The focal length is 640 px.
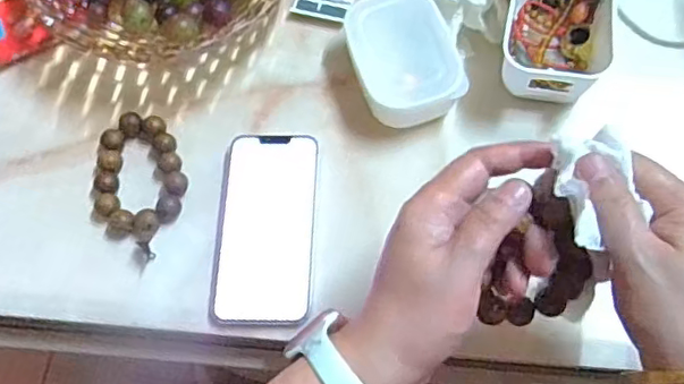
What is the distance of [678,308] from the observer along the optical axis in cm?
28.5

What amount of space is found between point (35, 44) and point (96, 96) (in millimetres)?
68

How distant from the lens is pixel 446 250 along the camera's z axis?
31.0cm

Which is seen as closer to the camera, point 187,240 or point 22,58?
point 187,240

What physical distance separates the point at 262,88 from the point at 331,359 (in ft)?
0.912

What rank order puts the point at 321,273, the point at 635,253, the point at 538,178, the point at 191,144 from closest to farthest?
the point at 635,253 → the point at 538,178 → the point at 321,273 → the point at 191,144

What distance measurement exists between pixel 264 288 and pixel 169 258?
0.262 ft

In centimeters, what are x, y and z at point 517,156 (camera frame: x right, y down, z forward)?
(9.5, -1.9, 33.7)

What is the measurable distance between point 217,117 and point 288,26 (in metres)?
0.103

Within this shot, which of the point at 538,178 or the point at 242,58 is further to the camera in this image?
the point at 242,58

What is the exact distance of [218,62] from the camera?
21.42 inches

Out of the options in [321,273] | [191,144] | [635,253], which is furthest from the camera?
[191,144]

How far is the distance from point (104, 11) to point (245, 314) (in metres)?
0.278

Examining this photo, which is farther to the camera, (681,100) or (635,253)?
(681,100)

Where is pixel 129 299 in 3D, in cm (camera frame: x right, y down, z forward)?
(-15.5, 7.9, 48.2)

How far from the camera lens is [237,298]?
464 millimetres

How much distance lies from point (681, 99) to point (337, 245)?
1.002ft

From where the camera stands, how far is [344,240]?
1.549 ft

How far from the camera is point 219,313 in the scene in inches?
18.09

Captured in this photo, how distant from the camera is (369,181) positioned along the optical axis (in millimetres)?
488

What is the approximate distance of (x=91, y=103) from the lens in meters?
0.541

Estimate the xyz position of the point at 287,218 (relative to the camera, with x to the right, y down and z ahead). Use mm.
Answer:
(-40, 19, 483)

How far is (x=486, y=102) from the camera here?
50.5cm
